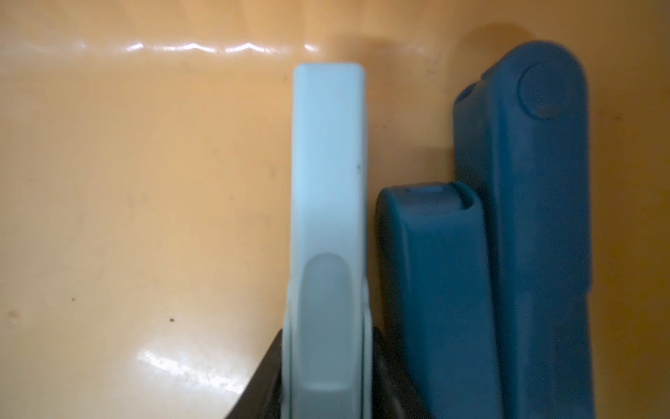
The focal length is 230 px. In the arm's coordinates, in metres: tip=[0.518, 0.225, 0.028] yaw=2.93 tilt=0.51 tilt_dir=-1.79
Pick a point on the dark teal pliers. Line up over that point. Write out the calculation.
Dark teal pliers: pixel (526, 217)
Going straight down, the gripper lands at: (331, 342)
Offset right in the image ≈ 0.058 m
Offset up in the image ≈ 0.047 m
Image right, in the arm's axes = (cos(yaw), sin(yaw)) = (cos(2.93), sin(2.93)) = (-0.978, 0.210)
Image up, in the arm's axes = (-sin(yaw), cos(yaw)) = (-0.210, -0.978)
Move = offset right · image right + offset up · image up = 0.058 · (-0.978, 0.210) + 0.047 · (-0.210, -0.978) = (-0.067, -0.034) m
New position = tip + move = (0.518, 0.225) + (-0.067, -0.034) = (0.451, 0.191) m
Length of the move = √((-0.067)² + (-0.034)²) = 0.075 m
Lined up before moving (within 0.02 m)? 0.075 ≥ 0.02, so no
